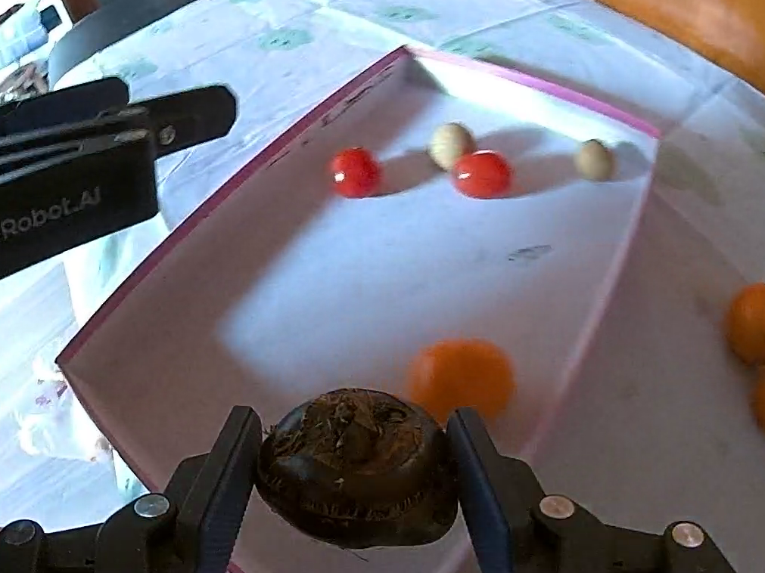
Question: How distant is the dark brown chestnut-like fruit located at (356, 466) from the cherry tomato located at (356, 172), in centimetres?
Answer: 17

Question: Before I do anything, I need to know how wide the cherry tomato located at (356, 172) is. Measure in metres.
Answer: 0.03

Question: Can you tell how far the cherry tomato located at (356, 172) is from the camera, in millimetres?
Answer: 236

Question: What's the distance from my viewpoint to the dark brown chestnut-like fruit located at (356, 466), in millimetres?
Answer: 96

